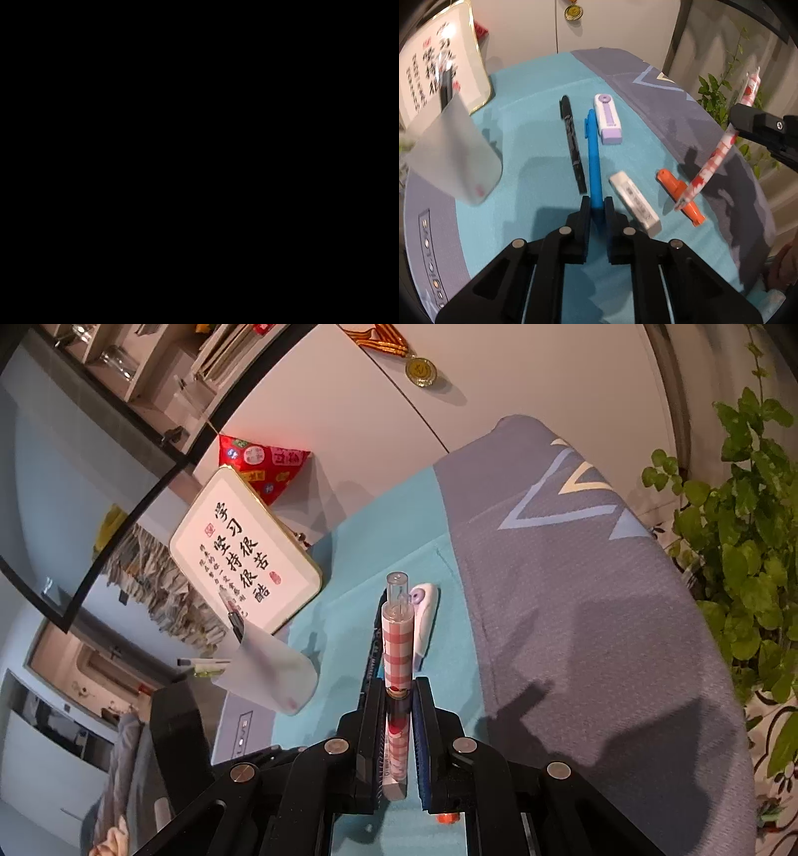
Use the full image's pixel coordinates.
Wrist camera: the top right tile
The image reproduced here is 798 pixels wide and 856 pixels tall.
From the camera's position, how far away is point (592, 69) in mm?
257

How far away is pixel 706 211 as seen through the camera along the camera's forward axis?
126mm

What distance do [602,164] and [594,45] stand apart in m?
0.55

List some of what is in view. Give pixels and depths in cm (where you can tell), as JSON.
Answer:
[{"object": "framed calligraphy sign", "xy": [467, 54]}, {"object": "blue pen", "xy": [592, 151], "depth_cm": 14.4}, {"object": "white eraser", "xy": [636, 202], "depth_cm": 12.1}, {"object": "teal mat", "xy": [538, 139], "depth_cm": 16.0}, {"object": "medal", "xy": [573, 12]}, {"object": "frosted white pen cup", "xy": [452, 151]}]

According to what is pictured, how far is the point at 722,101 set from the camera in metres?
0.31

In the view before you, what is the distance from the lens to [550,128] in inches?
6.70

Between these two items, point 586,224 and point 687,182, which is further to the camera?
point 687,182

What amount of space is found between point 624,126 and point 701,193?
11.9 centimetres

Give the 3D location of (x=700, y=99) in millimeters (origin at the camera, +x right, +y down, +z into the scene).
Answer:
(523, -331, 615)

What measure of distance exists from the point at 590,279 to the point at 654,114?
0.21 m

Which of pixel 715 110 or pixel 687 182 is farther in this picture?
pixel 715 110

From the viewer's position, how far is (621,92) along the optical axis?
0.22 metres

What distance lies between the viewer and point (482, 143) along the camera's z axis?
103mm

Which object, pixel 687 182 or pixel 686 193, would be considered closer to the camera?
pixel 686 193

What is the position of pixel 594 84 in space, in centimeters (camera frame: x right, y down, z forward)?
(-0.8, -12.6, 22.4)

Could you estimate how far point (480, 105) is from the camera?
0.18 meters

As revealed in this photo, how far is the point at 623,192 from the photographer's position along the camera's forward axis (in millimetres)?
125

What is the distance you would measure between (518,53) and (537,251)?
58.4 cm
